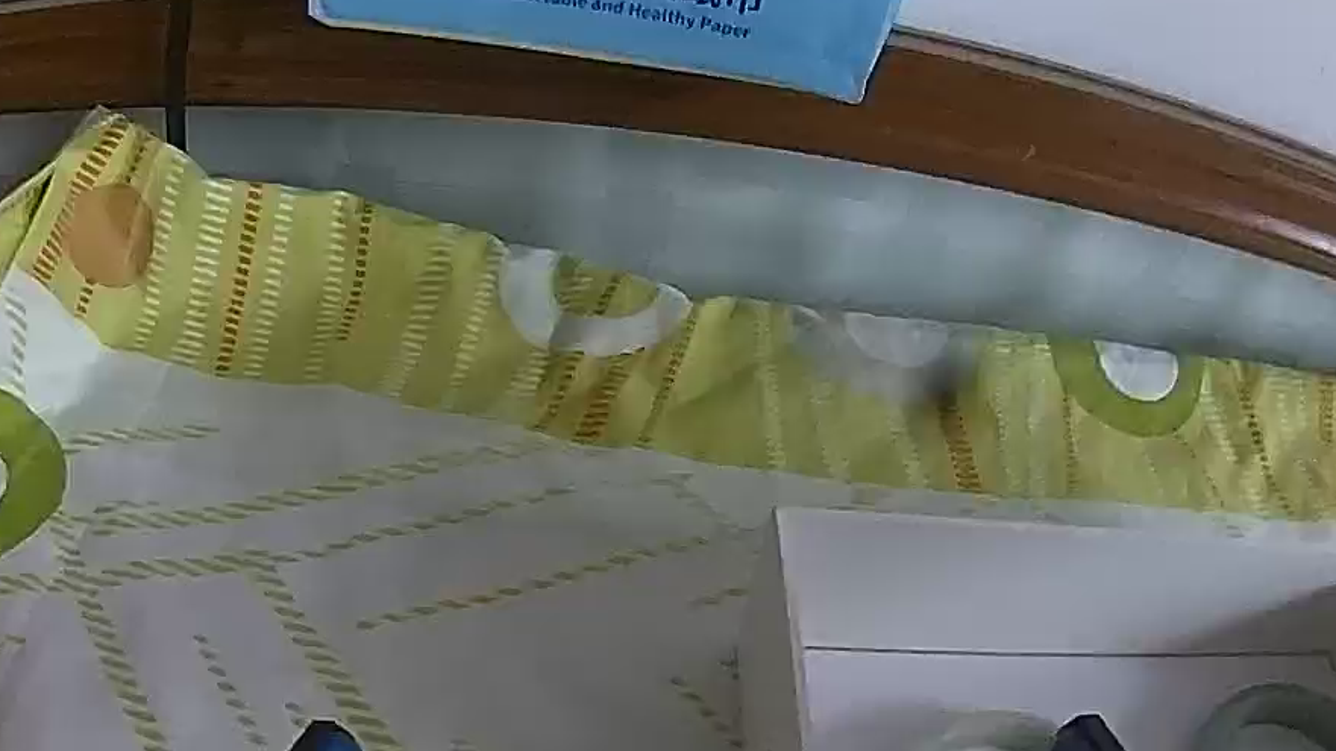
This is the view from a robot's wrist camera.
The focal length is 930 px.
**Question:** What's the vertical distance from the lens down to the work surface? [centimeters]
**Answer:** The camera is at 17.3 cm.

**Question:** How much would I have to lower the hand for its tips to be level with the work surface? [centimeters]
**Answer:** The drop is 5.8 cm.

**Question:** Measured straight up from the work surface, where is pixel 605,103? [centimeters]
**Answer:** Its height is 6.7 cm.

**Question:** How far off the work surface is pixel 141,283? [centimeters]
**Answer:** It's 1.8 cm up.

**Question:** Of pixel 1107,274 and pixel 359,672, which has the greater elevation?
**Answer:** Pixel 1107,274 is higher.

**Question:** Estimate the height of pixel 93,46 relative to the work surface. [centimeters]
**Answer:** Its height is 8.0 cm.

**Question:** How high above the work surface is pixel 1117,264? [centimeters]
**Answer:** Its height is 2.7 cm.

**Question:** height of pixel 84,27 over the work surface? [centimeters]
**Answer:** Its height is 8.6 cm.

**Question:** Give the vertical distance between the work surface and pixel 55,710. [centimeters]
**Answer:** It's 0.0 cm up.

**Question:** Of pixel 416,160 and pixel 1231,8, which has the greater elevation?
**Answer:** Pixel 1231,8 is higher.

